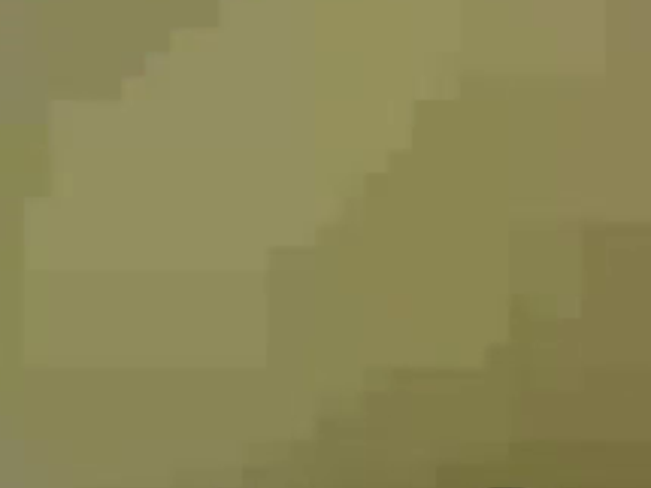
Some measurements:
pixel (440, 441) depth (from camera)	12.3cm
pixel (413, 83) depth (from camera)	13.4cm
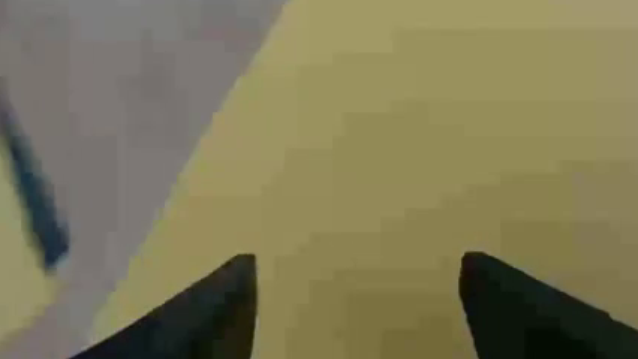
pixel (450, 35) depth (from camera)	14.0cm
pixel (596, 66) depth (from camera)	12.5cm
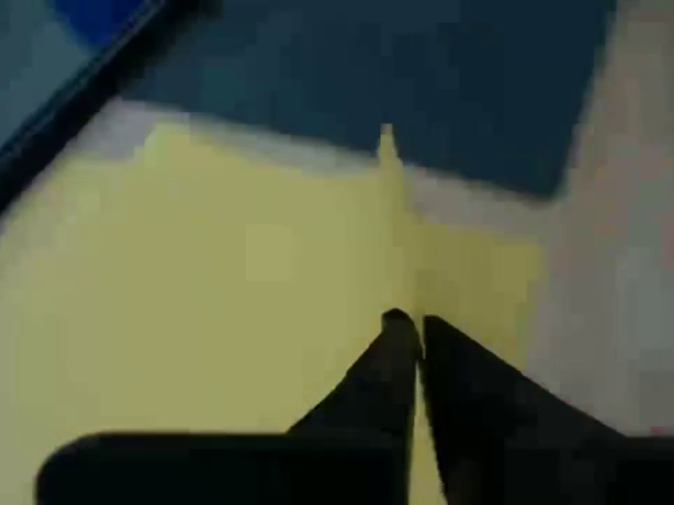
pixel (417, 75) depth (from camera)	30.5cm
pixel (236, 55) depth (from camera)	36.0cm
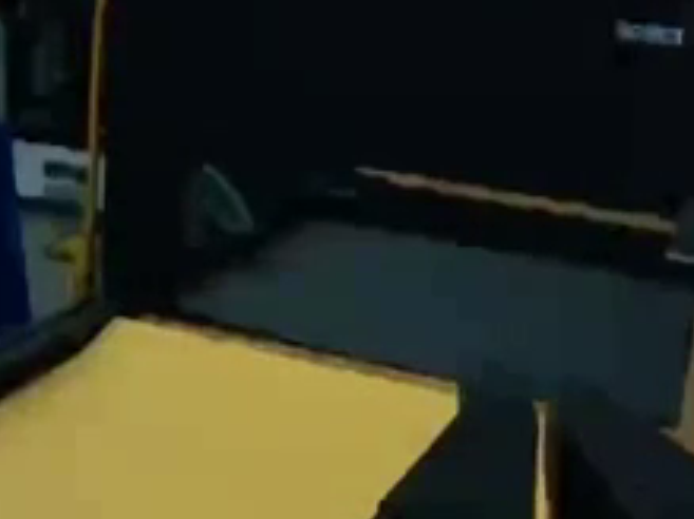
pixel (505, 321) depth (from camera)	67.4cm
pixel (270, 17) depth (from camera)	102.4cm
